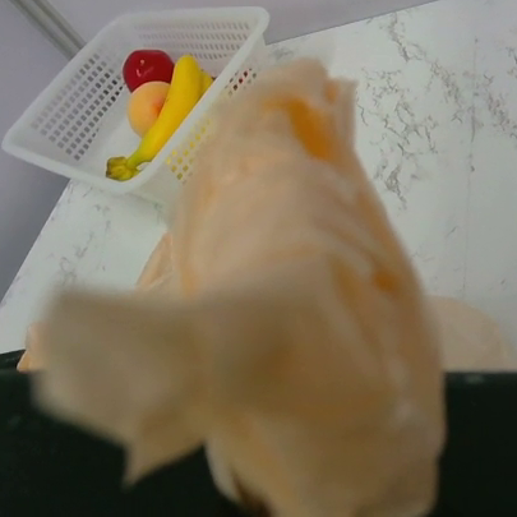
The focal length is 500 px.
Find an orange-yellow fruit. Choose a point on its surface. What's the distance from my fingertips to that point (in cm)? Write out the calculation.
Where the fingertips would meet: pixel (306, 281), depth ≈ 14.9 cm
Orange-yellow fruit: pixel (149, 96), depth ≈ 60.3 cm
Forward = object depth - fingertip depth = 60.3 - 14.9 = 45.4 cm
Right of the fingertips ≈ -19.5 cm
Down from the fingertips ≈ -16.0 cm
Total distance = √(forward² + right² + down²) = √(45.4² + (-19.5)² + (-16.0)²) = 51.9 cm
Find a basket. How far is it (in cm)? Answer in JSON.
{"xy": [73, 128], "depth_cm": 72.8}
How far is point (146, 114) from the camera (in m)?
0.59
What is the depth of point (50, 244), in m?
0.67
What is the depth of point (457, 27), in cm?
55.9
